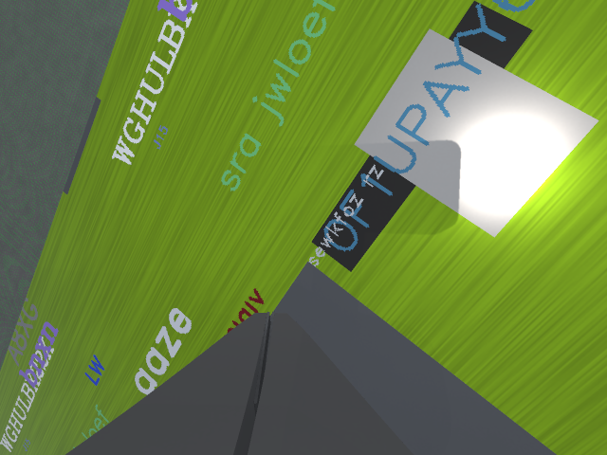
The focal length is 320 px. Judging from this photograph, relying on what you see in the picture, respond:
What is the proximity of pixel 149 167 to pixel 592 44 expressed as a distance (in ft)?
0.50

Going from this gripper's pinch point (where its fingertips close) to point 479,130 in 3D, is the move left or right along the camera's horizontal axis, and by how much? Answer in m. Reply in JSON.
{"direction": "right", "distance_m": 0.060}

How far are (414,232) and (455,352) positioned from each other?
0.04 m

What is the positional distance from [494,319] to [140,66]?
6.31 inches

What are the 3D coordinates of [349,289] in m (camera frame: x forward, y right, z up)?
(0.115, 0.016, -0.022)

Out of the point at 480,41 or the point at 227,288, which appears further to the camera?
the point at 227,288

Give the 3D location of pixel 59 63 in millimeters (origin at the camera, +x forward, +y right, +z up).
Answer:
(1394, -1052, 705)

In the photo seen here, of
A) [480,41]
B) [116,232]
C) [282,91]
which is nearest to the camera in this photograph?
[480,41]

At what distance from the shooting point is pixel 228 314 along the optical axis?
0.13m

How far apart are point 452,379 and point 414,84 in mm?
95

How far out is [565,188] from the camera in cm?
8.9

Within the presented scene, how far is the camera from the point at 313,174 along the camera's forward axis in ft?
0.37

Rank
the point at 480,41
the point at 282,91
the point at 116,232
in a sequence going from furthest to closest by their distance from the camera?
the point at 116,232
the point at 282,91
the point at 480,41

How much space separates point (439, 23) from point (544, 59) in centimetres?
3.0

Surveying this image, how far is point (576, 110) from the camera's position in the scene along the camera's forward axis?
0.282 ft

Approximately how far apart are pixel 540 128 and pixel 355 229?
0.06 m

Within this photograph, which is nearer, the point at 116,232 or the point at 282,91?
the point at 282,91

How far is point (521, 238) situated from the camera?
9.4cm

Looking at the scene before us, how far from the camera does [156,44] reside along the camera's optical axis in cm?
12.8

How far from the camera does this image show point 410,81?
99mm

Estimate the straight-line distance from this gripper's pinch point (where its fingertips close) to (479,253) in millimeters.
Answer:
66

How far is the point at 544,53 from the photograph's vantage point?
3.41 inches

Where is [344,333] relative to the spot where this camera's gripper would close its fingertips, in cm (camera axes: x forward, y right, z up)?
(2.8, 2.4, -1.3)

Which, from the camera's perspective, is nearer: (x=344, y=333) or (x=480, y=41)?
(x=480, y=41)

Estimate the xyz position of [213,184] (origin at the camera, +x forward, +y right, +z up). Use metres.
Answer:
(0.128, -0.035, 0.017)

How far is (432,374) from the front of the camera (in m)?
0.11
